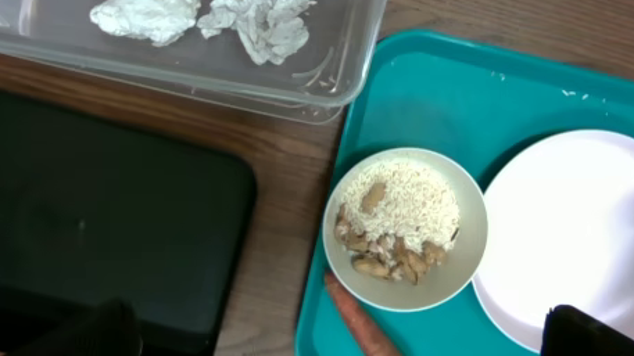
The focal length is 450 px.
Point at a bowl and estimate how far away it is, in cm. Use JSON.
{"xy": [394, 295], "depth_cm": 33.8}
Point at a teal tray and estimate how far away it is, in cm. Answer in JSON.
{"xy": [462, 99], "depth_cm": 36.0}
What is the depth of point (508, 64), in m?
0.35
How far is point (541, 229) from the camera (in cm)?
36.9
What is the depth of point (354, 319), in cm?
35.6
